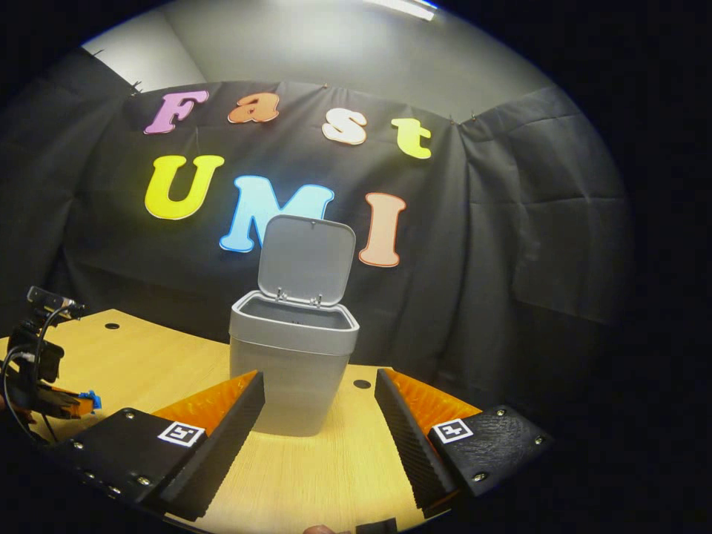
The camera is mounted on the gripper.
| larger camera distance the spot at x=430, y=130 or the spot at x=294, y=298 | The spot at x=430, y=130. |
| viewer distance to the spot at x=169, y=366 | 0.418 metres. |
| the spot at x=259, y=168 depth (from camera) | 0.737 metres. |
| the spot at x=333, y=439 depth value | 0.364 metres. |
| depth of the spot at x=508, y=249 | 0.749 metres. |
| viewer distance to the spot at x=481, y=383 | 0.688 metres. |
